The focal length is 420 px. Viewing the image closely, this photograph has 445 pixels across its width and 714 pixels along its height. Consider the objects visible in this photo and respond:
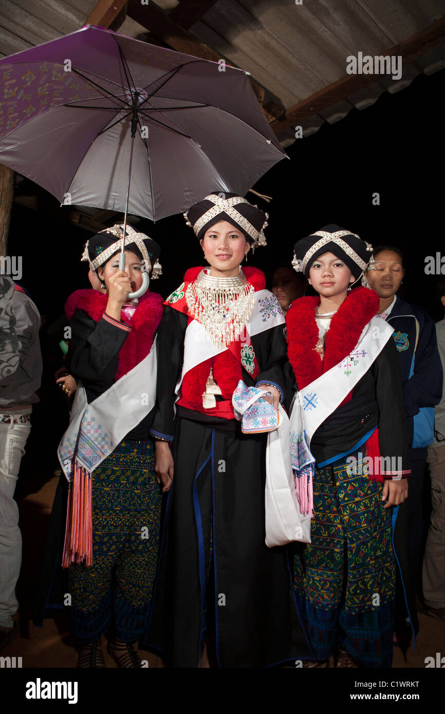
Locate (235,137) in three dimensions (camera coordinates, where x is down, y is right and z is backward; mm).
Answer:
(-1044, 62, -2016)

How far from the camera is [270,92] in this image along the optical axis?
3.19m

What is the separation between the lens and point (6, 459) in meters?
2.08

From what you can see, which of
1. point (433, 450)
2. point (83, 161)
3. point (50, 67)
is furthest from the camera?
point (433, 450)

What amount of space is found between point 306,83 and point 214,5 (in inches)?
34.2

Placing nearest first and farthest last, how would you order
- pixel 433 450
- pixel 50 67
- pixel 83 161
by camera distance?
pixel 50 67, pixel 83 161, pixel 433 450

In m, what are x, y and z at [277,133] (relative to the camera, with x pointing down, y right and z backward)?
(-1.90, 0.47, -3.59)

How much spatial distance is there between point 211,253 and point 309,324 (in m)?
0.55

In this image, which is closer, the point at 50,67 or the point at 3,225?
the point at 50,67

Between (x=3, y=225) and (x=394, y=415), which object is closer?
(x=394, y=415)

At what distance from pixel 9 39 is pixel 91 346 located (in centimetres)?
253

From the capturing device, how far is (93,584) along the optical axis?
1.83m

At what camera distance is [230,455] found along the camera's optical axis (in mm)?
1887

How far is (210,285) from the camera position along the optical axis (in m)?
1.94

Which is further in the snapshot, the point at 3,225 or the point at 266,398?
the point at 3,225

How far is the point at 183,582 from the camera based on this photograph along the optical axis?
71.8 inches

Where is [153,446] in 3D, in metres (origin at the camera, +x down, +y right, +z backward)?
(0.42, -0.32, -1.98)

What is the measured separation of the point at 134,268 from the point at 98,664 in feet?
5.89

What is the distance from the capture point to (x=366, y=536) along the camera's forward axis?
179cm

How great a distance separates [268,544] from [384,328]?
1.06 meters

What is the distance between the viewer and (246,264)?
186 inches

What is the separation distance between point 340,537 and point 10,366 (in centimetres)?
172
